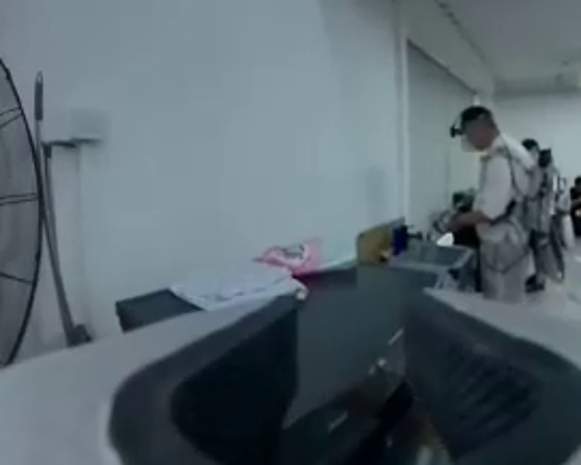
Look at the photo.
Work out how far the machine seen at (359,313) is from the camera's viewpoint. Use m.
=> 0.645 m.
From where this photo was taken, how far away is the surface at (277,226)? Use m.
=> 1.378 m.
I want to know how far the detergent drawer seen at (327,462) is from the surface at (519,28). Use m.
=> I can't tell, because I don't see any detergent drawer.
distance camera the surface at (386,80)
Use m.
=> 1.890 m.
